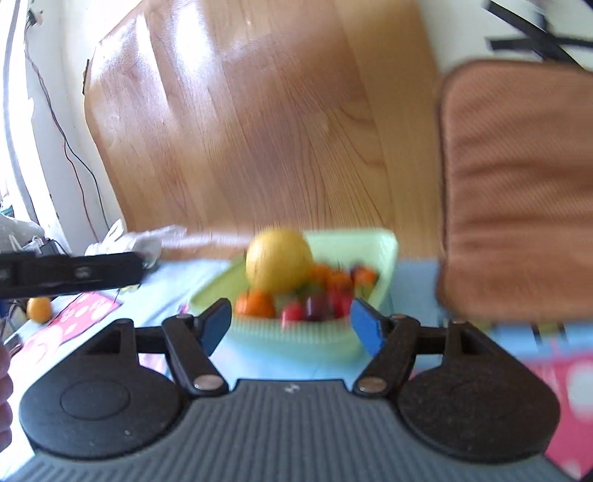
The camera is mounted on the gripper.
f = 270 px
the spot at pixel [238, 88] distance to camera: 35 centimeters
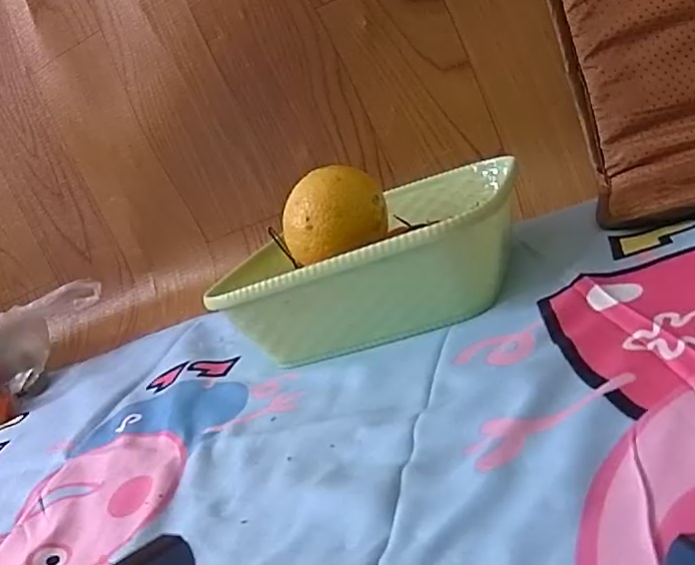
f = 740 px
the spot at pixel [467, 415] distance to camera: 28 centimeters
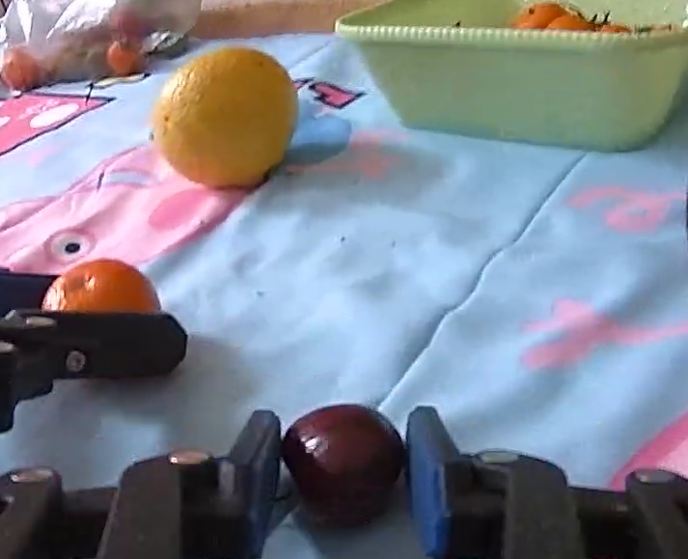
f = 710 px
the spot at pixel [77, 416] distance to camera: 21 centimeters
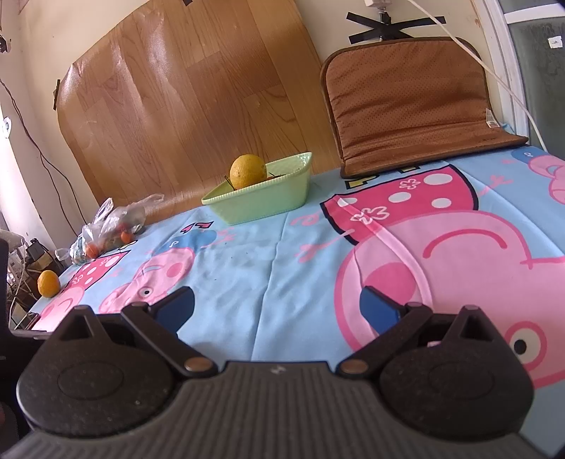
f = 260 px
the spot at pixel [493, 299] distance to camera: 13 centimeters
